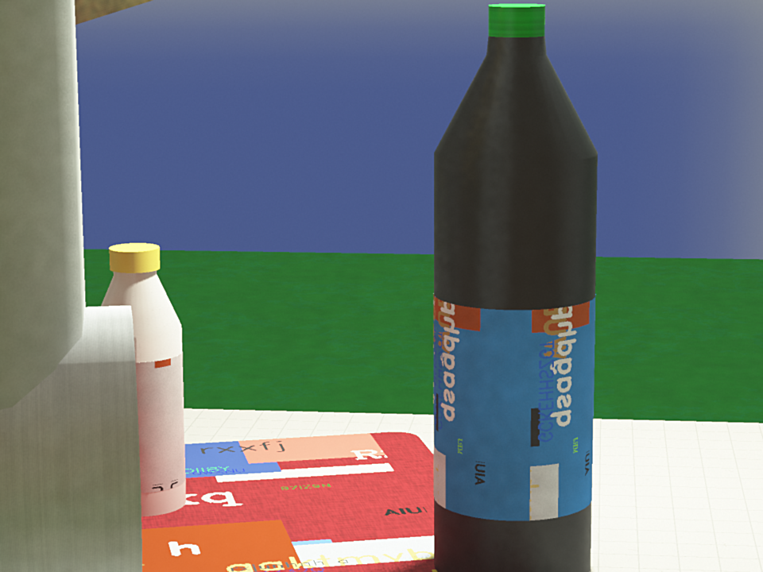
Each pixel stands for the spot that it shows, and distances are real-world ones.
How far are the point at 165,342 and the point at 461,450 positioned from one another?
219mm

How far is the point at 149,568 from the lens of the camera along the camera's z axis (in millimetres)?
1052

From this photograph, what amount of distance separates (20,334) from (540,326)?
0.396 metres

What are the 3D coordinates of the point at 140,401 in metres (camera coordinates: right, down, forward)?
(-0.145, 0.070, 1.130)

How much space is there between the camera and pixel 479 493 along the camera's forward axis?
39.64 inches

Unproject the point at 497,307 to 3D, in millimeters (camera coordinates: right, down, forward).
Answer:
(61, 11, 984)

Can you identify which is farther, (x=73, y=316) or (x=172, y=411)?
(x=172, y=411)

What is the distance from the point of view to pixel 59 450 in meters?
0.654

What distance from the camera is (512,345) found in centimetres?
98.6

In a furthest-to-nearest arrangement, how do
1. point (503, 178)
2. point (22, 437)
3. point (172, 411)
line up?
point (172, 411) → point (503, 178) → point (22, 437)

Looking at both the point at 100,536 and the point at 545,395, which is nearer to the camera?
the point at 100,536

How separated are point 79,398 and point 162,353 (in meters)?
0.472

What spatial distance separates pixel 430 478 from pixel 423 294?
3756 millimetres

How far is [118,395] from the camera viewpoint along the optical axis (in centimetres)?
66.2

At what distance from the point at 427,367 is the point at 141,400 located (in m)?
3.039

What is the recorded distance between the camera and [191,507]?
1.162 metres

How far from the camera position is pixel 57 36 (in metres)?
0.632

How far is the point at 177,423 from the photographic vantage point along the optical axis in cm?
114.9

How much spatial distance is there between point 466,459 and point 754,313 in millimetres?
3806

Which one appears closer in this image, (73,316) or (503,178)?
(73,316)

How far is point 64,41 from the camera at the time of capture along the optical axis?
63.7 centimetres

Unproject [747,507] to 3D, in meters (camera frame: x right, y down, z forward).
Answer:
(0.225, 0.136, 1.157)

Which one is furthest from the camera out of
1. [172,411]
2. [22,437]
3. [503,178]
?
[172,411]
